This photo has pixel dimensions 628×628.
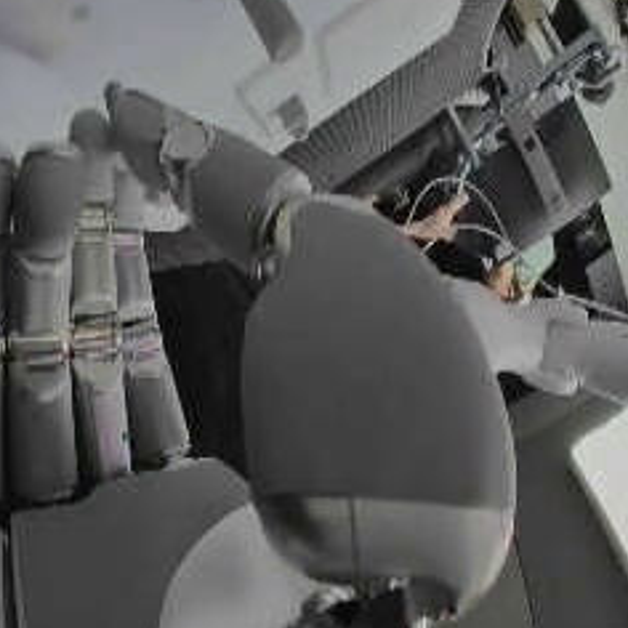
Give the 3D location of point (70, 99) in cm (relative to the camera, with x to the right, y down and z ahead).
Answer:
(-11.1, -8.2, 12.8)

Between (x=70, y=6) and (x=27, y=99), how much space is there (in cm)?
5.0

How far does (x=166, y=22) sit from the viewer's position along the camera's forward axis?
12.6 centimetres

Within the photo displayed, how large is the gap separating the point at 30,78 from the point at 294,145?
0.324 metres

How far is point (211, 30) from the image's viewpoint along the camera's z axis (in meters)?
0.151

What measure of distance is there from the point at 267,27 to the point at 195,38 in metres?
0.055

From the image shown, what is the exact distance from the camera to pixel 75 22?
9.3cm

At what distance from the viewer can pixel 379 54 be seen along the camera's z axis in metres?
0.305

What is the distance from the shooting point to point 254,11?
120 millimetres

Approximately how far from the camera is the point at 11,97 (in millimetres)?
102

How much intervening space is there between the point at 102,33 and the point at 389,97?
41.8cm

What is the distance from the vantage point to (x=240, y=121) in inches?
10.19

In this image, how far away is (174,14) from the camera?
0.126 meters

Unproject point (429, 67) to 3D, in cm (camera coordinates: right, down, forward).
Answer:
(17.0, -24.9, 43.5)

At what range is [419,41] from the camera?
13.09 inches

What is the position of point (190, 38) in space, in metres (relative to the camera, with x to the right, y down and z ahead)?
(-0.055, -0.109, 0.147)
